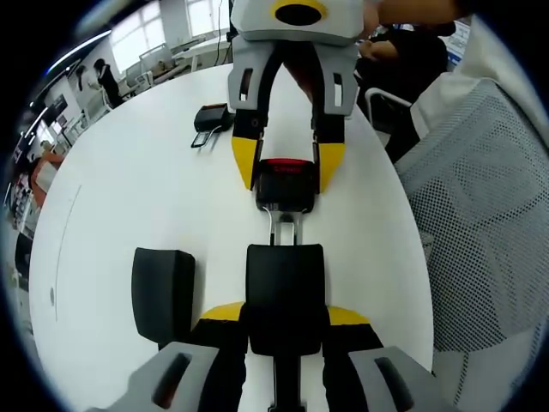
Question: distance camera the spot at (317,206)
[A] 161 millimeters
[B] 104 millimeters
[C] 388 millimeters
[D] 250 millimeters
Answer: A

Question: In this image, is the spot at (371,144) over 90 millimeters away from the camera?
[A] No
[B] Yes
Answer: B

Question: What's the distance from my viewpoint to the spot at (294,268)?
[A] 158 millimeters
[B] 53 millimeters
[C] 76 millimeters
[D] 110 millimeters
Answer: D

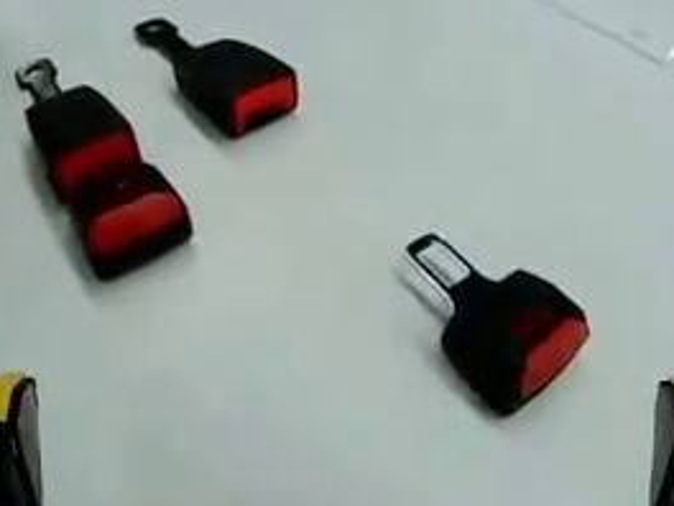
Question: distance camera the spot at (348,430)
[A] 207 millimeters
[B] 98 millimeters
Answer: A

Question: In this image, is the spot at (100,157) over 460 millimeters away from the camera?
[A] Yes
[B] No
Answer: B

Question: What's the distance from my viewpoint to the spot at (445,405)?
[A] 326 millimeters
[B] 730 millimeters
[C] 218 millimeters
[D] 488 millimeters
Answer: C

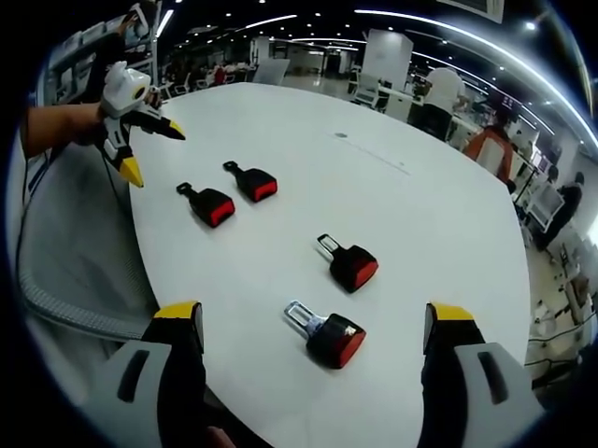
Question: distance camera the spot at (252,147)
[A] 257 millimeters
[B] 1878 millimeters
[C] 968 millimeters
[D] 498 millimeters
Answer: D

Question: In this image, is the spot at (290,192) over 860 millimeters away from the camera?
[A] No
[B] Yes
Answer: A

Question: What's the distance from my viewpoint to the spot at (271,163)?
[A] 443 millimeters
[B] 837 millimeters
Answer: A

